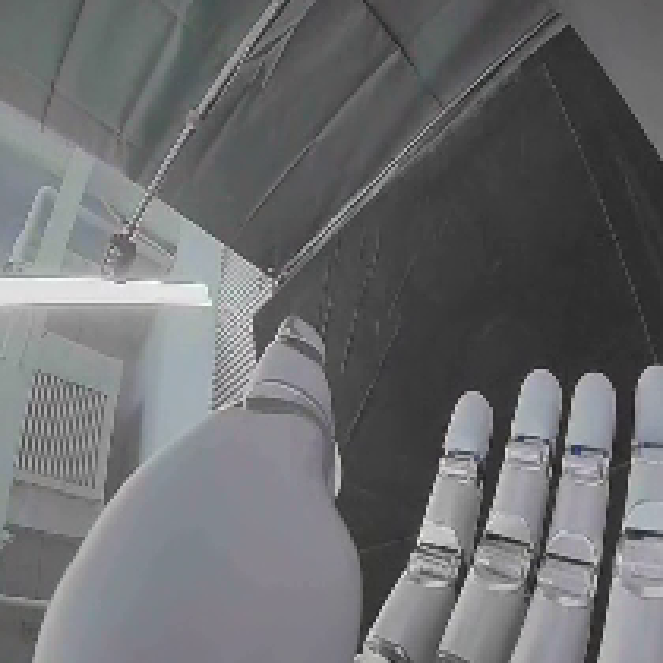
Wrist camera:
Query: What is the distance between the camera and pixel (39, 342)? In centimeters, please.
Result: 185.6 centimeters
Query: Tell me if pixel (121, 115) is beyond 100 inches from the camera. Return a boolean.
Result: false
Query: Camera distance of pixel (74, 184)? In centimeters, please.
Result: 245.0 centimeters
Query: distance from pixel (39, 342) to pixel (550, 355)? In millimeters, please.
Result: 2159 millimeters
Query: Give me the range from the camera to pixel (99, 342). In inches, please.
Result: 85.4 inches
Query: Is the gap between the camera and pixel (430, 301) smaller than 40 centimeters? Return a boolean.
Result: false
